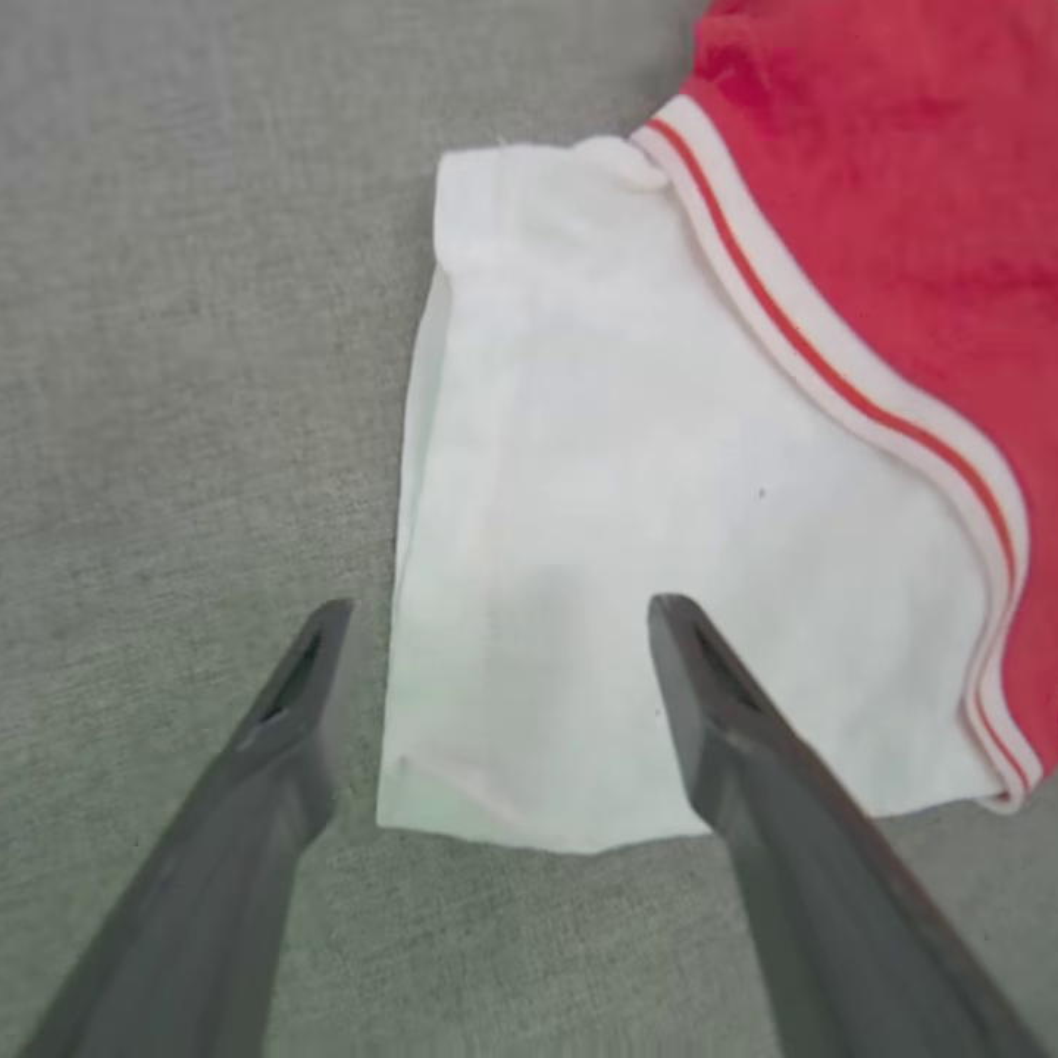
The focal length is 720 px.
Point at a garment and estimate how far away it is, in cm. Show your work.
Pixel: (628, 468)
Edges: (399, 511), (911, 471)
Apparent size = √((911 − 399)² + (511 − 471)²) = 514 px
Real size ≈ 10.2 cm
Depth = focal length × real size ÷ apparent size = 720 × 10.2 ÷ 514 = 14.3 cm
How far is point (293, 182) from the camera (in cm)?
15.1
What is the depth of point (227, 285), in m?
0.143
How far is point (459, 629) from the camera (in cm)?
13.4
